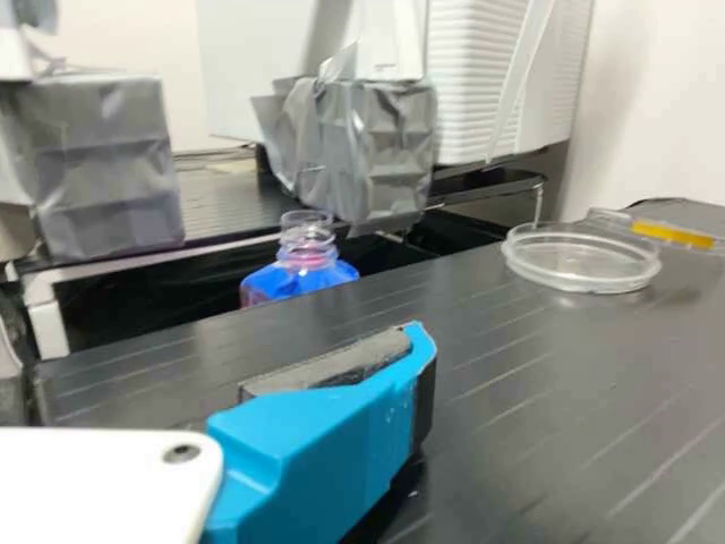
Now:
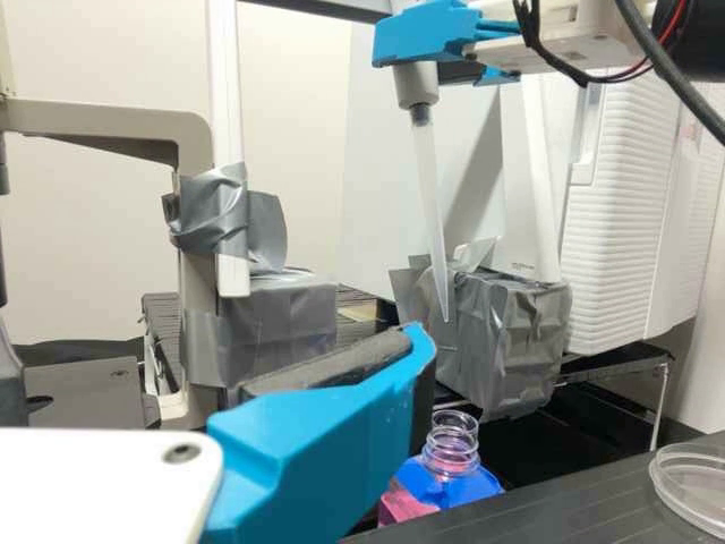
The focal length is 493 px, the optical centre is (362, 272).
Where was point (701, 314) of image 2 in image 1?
[575, 137]
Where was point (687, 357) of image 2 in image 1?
[561, 182]
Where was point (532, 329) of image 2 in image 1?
[398, 134]
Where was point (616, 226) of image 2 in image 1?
[481, 16]
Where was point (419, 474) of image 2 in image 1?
[274, 273]
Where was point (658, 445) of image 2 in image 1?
hidden
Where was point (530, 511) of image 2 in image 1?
[382, 288]
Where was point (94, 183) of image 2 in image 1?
out of view
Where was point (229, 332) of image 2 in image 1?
[22, 135]
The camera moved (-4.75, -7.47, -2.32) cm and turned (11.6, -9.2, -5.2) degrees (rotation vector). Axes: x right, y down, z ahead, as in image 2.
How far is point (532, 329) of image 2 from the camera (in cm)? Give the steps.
Match in image 1: (398, 134)
Lens distortion: small
Without the rotation = (398, 134) rotated by (-11.6, 9.2, 5.2) degrees = (485, 242)
Shift in y = 242 - 329 = -87 px
Pixels from centre = 242 - 272 = -30 px
Depth = (focal length × move down - pixels from centre × move ahead) / shift = (493 × (-7.47) - (-30) × (-2.32)) / (-87) = (-3682.71 - 69.6) / (-87) = -3752.31 / (-87) = 43.1 cm
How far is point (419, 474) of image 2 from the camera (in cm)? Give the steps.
Match in image 1: (274, 273)
Lens distortion: small
Without the rotation = (274, 273) rotated by (-11.6, 9.2, 5.2) degrees = (349, 369)
Shift in y = 369 - 474 = -105 px
Pixels from centre = 369 - 272 = 97 px
Depth = (focal length × move down - pixels from centre × move ahead) / shift = (493 × (-7.47) - 97 × (-2.32)) / (-105) = (-3682.71 - (-225.04)) / (-105) = -3457.67 / (-105) = 32.9 cm
